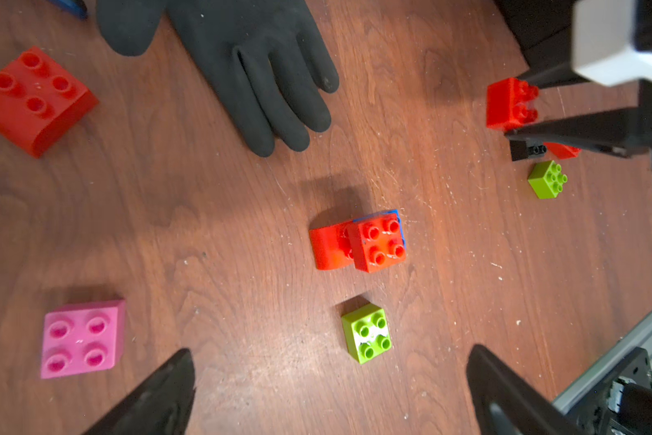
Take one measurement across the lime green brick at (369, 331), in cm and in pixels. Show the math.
Physical size ≈ 3.7 cm
Edges: (346, 342), (388, 323)
Size in the image = √((388 - 346)² + (342 - 323)²) = 46 px
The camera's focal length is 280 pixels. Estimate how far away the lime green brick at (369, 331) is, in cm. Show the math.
Distance = focal length × physical size / size in the image = 280 × 3.7 / 46 = 22.5 cm
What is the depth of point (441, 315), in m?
0.281
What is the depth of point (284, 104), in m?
0.202
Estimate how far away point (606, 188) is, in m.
0.432
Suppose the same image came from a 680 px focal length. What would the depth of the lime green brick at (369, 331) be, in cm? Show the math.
Distance = focal length × physical size / size in the image = 680 × 3.7 / 46 = 54.7 cm
